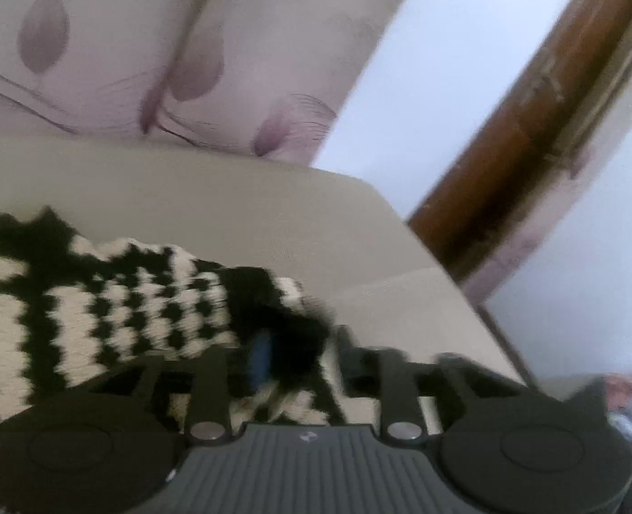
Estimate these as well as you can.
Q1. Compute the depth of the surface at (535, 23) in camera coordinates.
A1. approx. 16.8 inches

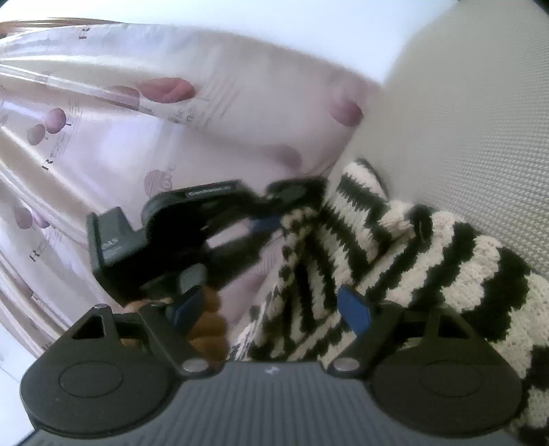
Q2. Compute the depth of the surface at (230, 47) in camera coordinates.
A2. approx. 16.9 inches

